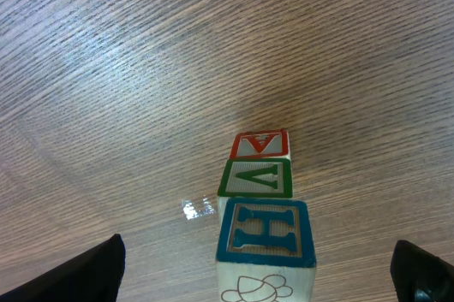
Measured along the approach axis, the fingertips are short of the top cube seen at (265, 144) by 2 inches.
